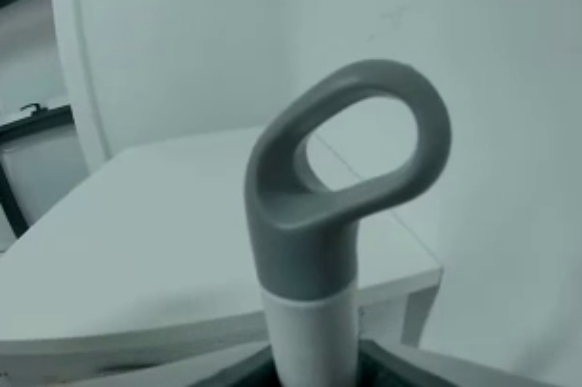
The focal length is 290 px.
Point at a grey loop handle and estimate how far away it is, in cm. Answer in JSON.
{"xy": [303, 223], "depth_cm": 6.7}
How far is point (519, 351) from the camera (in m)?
0.176
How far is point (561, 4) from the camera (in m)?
0.108
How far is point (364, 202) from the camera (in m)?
0.066
